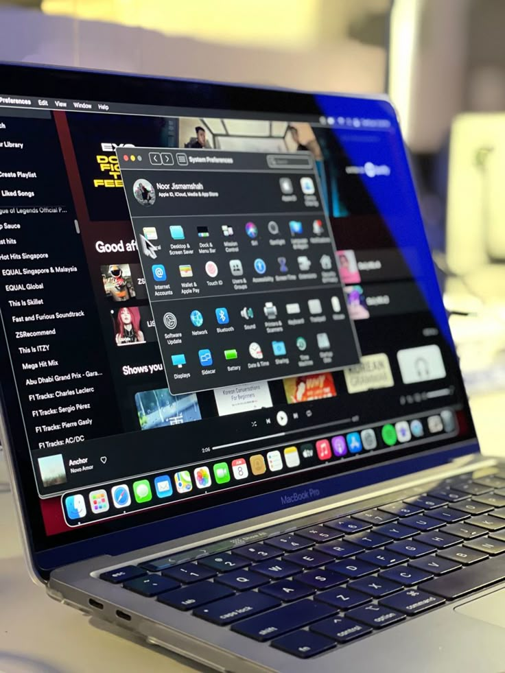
Looking at the black keyboard key seen at column 283, row 620 and the surface at column 90, row 252, what sits nearer the lens is the black keyboard key seen at column 283, row 620.
The camera is separated from the surface at column 398, row 262 by 65.0 cm.
The depth of the surface at column 194, row 192 is 57.9 cm.
As far as I can tell, the surface at column 37, row 76 is 54.0 cm from the camera.
